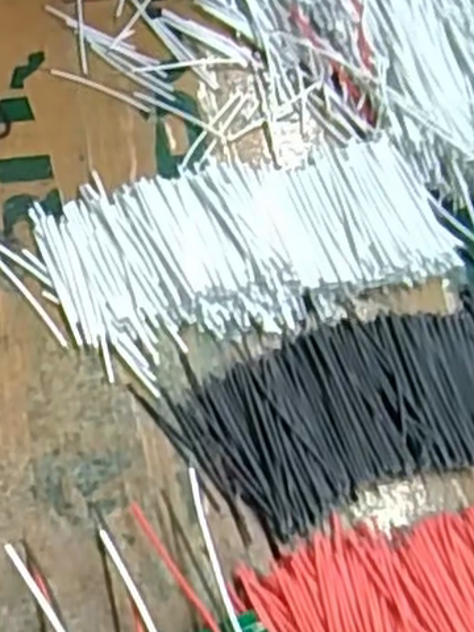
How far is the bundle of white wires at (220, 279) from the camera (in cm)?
28.1
